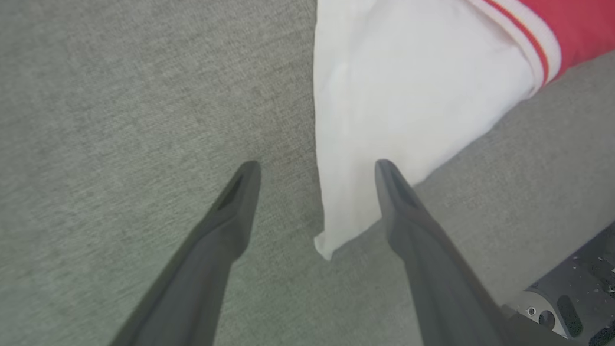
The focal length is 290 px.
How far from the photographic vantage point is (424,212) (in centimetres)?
8.0

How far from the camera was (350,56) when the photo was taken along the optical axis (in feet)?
0.418

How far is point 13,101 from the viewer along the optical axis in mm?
121

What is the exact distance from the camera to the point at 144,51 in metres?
0.123

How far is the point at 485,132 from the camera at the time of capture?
128mm

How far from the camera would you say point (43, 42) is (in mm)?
121

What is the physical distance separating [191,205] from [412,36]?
12.4 centimetres

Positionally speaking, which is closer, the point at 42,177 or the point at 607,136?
the point at 42,177

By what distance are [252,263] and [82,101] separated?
0.323ft

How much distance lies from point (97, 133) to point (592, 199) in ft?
0.809

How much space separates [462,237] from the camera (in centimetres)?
13.8

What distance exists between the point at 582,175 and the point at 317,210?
0.146m

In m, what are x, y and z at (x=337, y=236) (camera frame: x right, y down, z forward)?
(0.013, 0.028, 0.131)

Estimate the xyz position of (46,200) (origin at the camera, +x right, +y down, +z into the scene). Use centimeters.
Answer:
(-10.6, 1.1, 12.3)

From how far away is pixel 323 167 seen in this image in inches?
5.05

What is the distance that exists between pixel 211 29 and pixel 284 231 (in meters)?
0.094

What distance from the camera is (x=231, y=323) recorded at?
0.133 metres

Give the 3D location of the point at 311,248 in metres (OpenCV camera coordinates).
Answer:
(0.002, 0.034, 0.133)

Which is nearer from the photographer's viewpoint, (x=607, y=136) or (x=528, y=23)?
(x=528, y=23)

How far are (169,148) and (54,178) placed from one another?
48 mm
